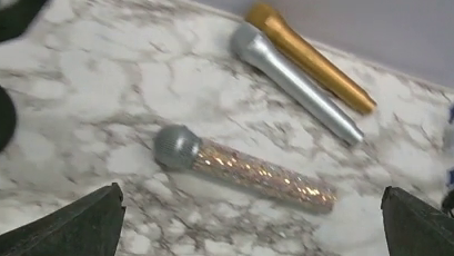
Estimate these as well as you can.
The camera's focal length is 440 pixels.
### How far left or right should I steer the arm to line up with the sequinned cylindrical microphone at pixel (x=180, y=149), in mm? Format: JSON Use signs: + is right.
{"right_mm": -94}

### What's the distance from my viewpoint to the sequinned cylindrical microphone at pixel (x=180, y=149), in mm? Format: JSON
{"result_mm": 486}

